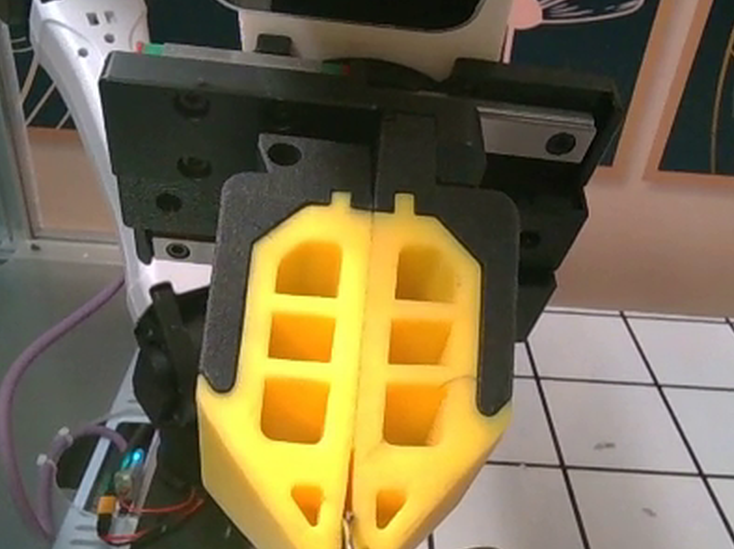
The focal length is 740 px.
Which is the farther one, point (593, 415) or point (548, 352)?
point (548, 352)

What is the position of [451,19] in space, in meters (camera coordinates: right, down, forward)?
(0.013, -0.039, 0.117)

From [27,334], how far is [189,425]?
279mm

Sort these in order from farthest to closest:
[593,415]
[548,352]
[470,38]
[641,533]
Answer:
[548,352], [593,415], [641,533], [470,38]

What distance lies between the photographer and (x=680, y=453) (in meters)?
0.548

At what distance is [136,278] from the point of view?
41.3cm

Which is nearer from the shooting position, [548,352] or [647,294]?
[548,352]

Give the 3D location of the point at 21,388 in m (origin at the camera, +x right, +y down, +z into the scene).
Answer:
(-0.266, 0.087, 0.544)

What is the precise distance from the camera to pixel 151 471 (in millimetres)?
478

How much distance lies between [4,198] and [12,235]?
39mm

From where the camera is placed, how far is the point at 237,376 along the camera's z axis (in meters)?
0.114

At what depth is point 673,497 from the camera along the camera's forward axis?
20.04 inches

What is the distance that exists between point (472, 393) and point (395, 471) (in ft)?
0.058

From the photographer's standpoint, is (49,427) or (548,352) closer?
(49,427)

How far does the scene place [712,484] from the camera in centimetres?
52.3

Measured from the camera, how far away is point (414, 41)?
0.150 m

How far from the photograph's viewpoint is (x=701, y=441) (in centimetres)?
56.0

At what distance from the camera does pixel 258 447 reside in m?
0.111

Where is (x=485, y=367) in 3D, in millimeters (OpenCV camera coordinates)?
(19, 15, 120)

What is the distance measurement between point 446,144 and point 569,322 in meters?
0.579

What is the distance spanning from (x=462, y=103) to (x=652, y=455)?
475mm

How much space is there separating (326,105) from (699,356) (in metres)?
0.607

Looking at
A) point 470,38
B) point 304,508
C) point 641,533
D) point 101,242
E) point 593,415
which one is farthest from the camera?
point 101,242
